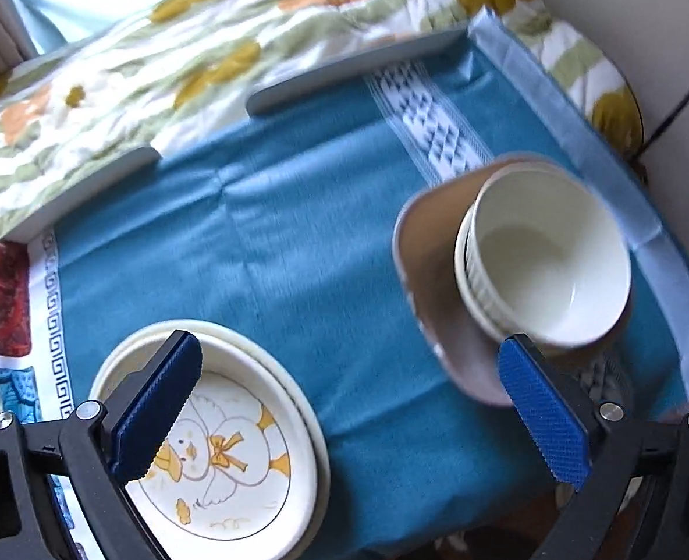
Relative to the camera, the cream plates at <235, 466> sits at a depth of 8 inches.
The distance of the teal cloth at <293, 251> from the surface at <279, 496> is about 7 inches.
The camera sees the surface at <601, 292> at a depth of 7 inches.
From the viewpoint of this photo, the brown plate at <433, 297> is 8 inches away.
